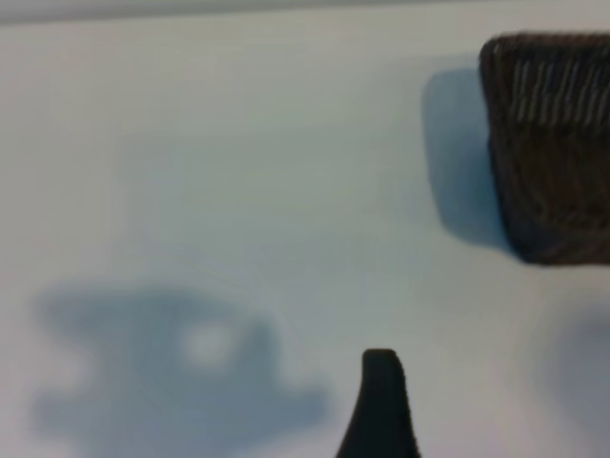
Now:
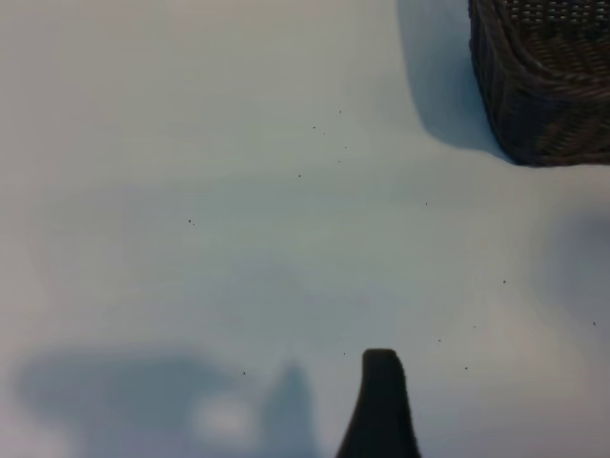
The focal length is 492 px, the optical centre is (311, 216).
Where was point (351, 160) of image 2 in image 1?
[373, 256]
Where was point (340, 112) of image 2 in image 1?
[365, 205]
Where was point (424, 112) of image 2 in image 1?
[442, 207]
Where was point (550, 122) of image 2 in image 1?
[554, 242]
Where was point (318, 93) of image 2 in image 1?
[346, 185]
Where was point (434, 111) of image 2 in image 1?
[451, 206]
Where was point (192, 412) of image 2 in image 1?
out of view
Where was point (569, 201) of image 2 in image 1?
[571, 303]
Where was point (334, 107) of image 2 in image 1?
[359, 200]
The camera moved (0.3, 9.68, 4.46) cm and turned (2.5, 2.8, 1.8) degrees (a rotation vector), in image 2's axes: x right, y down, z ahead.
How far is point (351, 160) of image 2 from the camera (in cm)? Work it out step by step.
Same point in image 1: (373, 256)
Lens distortion: small
Without the rotation = (373, 256) rotated by (-2.5, -2.8, -1.8) degrees = (350, 276)
Disparity in y = 276 − 160 = 116 px
Pixels from centre = 276 − 216 = 60 px
Depth = (focal length × move down − pixels from centre × move ahead) / disparity = (492 × 9.68 − 60 × 4.46) / 116 = (4762.56 − 267.6) / 116 = 4494.96 / 116 = 38.7 cm
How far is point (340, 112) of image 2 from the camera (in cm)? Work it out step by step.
Same point in image 1: (365, 205)
Lens distortion: small
Without the rotation = (365, 205) rotated by (-2.5, -2.8, -1.8) degrees = (341, 225)
Disparity in y = 225 − 112 = 113 px
Pixels from centre = 225 − 216 = 9 px
Depth = (focal length × move down − pixels from centre × move ahead) / disparity = (492 × 9.68 − 9 × 4.46) / 113 = (4762.56 − 40.14) / 113 = 4722.42 / 113 = 41.8 cm
